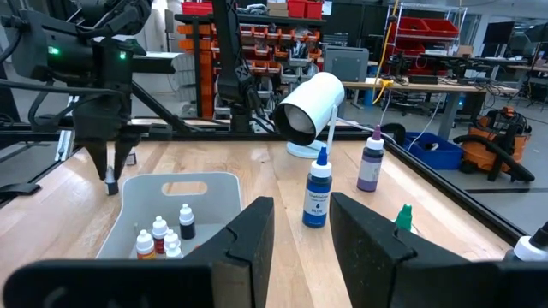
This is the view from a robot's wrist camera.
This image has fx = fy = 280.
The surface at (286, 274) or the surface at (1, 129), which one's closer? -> The surface at (286, 274)
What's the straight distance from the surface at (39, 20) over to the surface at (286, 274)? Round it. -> Approximately 38 cm
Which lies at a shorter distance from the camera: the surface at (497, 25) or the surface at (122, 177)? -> The surface at (122, 177)
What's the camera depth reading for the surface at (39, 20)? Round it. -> Approximately 29 cm
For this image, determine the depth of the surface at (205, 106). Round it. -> Approximately 240 cm
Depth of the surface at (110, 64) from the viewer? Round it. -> Approximately 34 cm
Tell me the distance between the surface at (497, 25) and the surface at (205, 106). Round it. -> Approximately 363 cm
